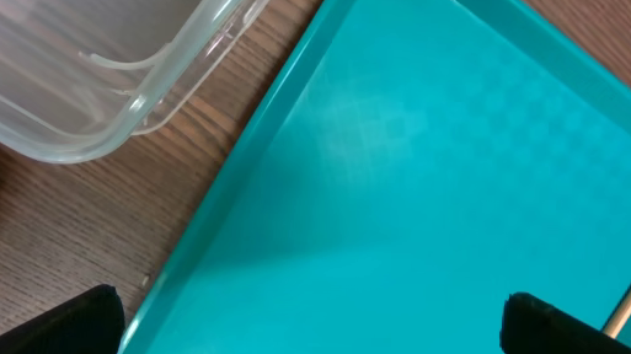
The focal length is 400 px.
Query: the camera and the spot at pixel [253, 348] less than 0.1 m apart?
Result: Nope
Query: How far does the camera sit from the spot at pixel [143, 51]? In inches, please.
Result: Approximately 7.6 in
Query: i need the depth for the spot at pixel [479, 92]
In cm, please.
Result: Approximately 23.1 cm
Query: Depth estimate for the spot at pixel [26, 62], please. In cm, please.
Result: Approximately 18.7 cm
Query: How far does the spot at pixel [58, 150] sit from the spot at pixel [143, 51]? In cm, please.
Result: Approximately 11.0 cm
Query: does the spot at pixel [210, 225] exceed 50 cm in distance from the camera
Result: Nope
